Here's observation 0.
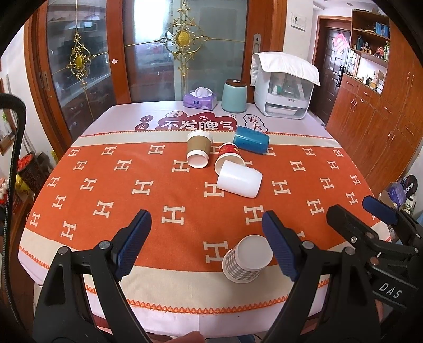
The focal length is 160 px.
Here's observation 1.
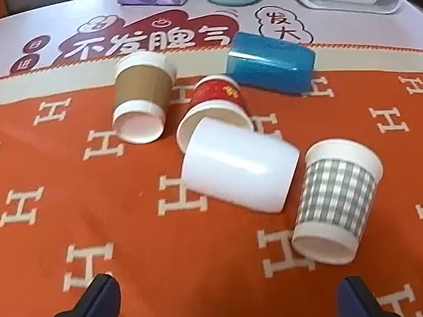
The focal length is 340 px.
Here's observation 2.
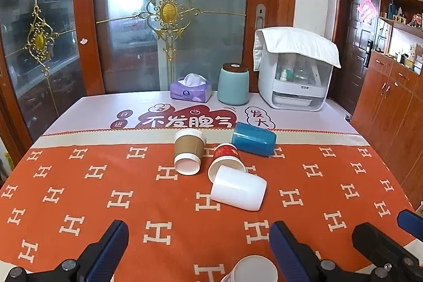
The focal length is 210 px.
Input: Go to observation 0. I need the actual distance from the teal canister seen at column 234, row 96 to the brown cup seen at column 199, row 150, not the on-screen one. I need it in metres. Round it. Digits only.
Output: 0.38
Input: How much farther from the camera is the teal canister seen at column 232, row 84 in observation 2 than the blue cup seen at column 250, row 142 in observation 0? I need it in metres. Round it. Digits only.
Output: 0.20
